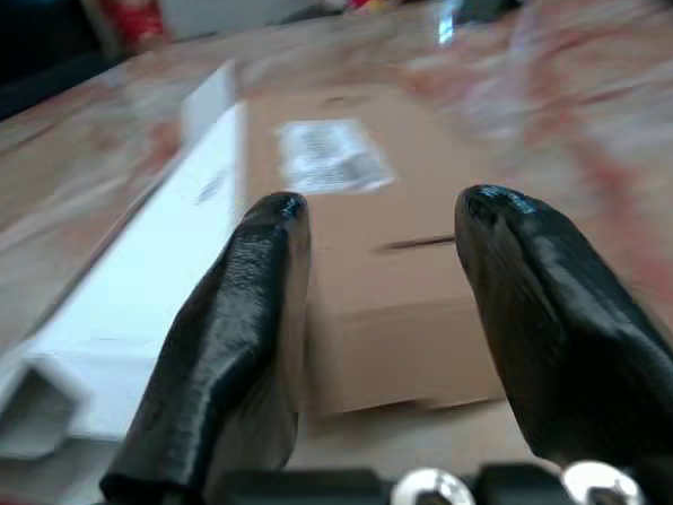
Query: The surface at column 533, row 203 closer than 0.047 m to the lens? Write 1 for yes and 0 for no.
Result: 0
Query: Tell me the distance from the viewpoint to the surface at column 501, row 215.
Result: 0.077 m
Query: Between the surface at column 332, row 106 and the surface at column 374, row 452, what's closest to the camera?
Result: the surface at column 374, row 452
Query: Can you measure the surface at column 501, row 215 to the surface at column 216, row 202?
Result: 0.181 m
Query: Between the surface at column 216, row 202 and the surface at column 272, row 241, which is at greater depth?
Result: the surface at column 216, row 202
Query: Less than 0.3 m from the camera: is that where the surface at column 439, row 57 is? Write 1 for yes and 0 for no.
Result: 0
